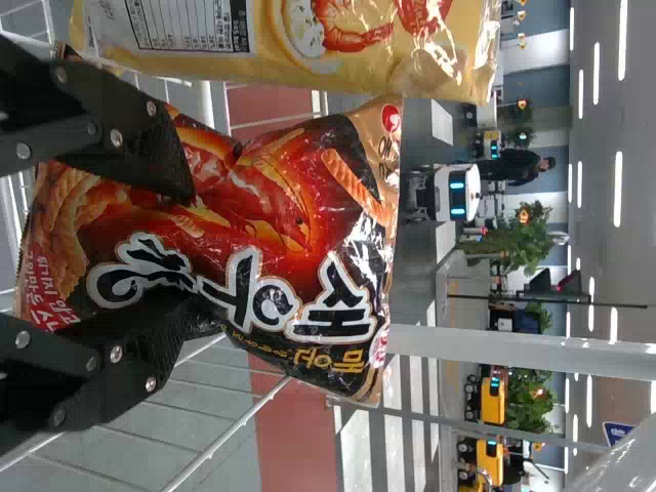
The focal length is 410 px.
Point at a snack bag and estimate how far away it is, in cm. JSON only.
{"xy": [413, 48], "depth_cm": 19.6}
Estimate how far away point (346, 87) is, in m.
0.216
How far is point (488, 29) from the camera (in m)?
0.200
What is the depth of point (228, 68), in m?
0.215
